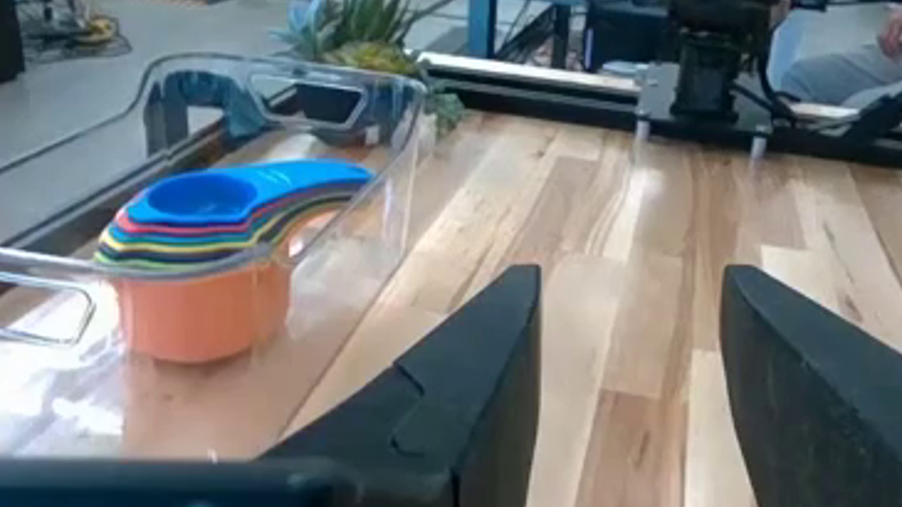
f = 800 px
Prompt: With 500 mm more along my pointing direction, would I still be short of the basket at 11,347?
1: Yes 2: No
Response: 2: No

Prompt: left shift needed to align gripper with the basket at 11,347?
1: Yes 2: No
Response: 1: Yes

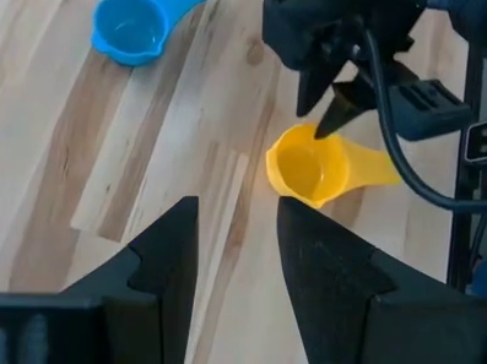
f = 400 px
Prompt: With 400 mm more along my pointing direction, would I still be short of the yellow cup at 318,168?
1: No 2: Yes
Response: 1: No

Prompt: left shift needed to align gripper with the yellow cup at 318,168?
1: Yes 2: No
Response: 2: No

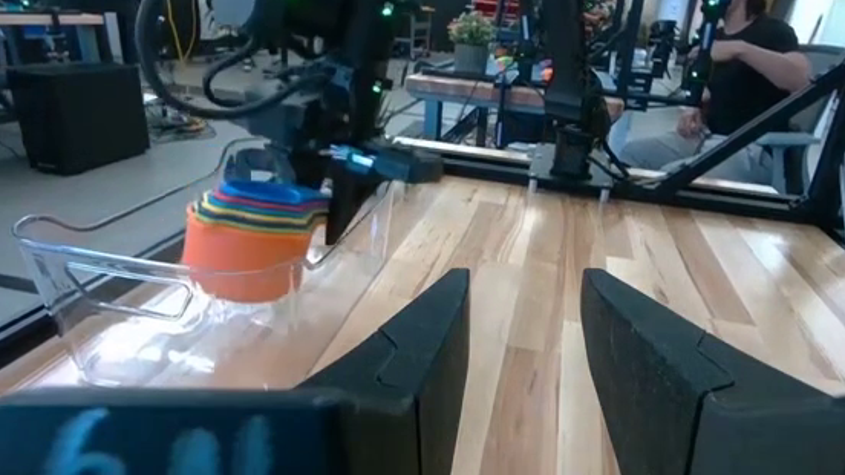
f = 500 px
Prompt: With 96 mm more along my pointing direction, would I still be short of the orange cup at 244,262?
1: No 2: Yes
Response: 2: Yes

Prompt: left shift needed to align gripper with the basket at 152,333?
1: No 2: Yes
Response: 2: Yes

